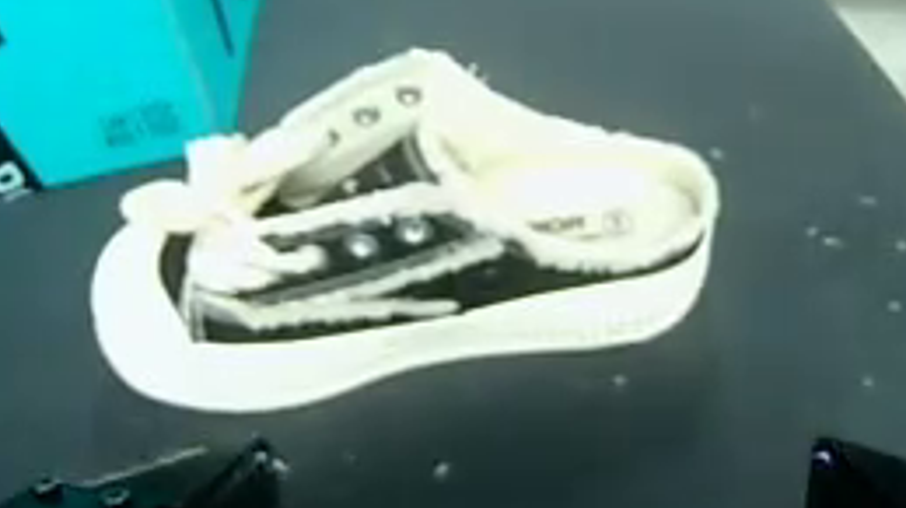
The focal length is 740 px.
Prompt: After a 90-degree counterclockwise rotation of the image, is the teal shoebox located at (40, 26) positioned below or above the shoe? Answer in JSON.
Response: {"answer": "below"}

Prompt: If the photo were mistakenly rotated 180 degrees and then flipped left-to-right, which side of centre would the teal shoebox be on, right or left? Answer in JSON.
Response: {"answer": "left"}

